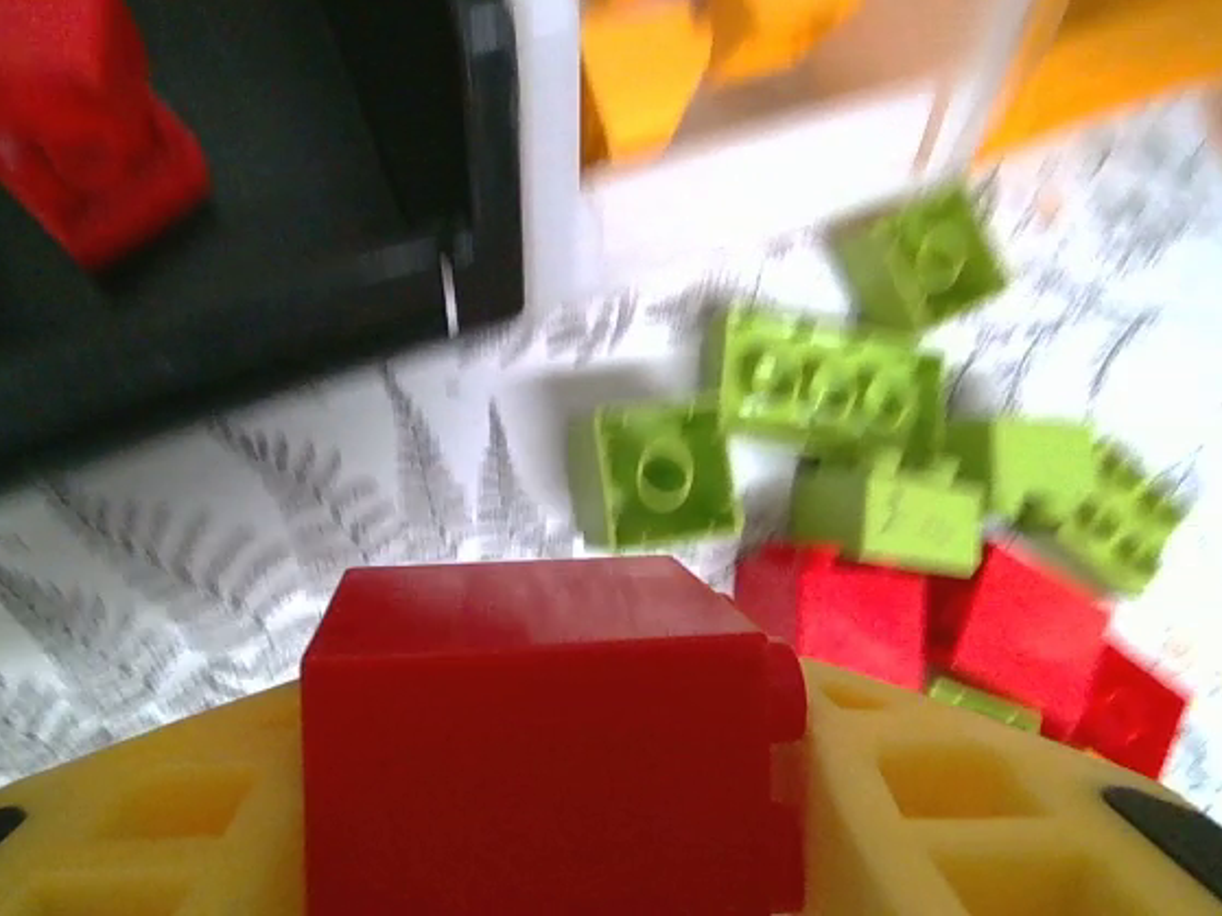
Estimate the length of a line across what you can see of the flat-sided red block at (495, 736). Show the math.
Physical size: about 4.0 cm
Endpoints: (302, 736), (799, 736)
Size in the image = 799 - 302 = 497 px
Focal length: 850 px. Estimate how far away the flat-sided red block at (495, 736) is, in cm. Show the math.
Depth = focal length * physical size / size in the image = 850 * 4.0 / 497 = 6.8 cm
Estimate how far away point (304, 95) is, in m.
0.198
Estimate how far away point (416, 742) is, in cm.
6.2
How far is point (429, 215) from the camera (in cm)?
18.2
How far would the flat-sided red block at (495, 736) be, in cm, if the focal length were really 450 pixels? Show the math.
Depth = focal length * physical size / size in the image = 450 * 4.0 / 497 = 3.6 cm
